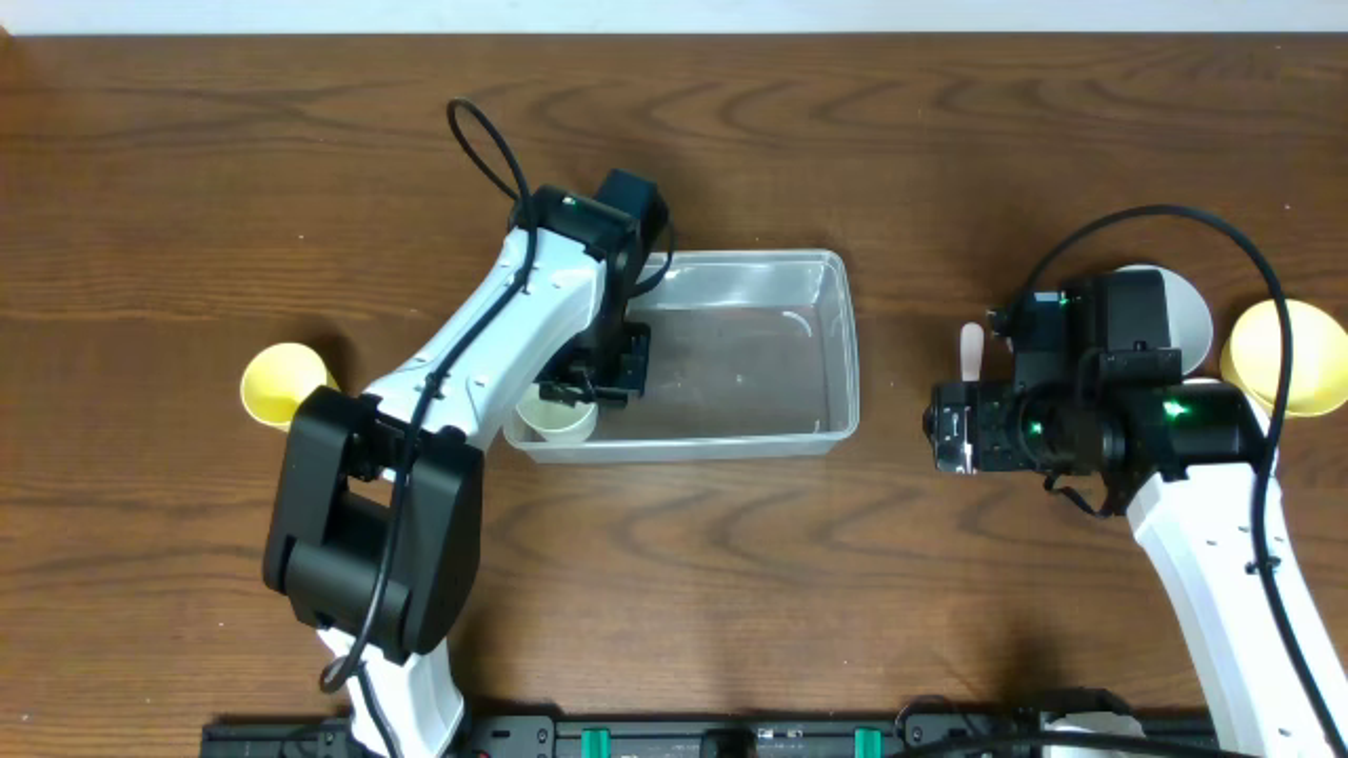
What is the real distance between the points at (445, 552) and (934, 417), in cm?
43.9
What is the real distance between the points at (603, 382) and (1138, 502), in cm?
40.1
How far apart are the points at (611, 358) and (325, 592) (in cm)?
32.0
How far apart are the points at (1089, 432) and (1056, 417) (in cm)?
9.6
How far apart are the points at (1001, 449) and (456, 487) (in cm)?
41.4
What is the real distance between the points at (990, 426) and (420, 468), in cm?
42.0
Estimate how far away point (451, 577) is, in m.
0.493
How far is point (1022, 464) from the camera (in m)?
0.695
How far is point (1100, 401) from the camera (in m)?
0.557
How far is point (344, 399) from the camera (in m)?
0.474
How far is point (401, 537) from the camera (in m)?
0.466
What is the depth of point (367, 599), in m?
0.481
